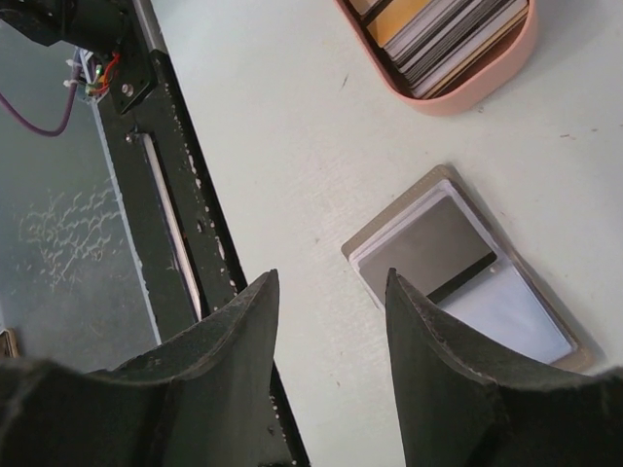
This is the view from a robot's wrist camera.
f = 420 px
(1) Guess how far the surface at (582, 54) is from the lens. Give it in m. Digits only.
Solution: 0.250
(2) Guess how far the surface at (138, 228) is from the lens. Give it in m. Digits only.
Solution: 0.482
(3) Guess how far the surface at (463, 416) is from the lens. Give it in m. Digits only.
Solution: 0.059
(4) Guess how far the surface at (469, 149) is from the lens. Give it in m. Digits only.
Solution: 0.287
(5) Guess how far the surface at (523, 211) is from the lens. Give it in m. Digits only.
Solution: 0.267
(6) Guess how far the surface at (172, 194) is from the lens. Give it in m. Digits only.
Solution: 0.458
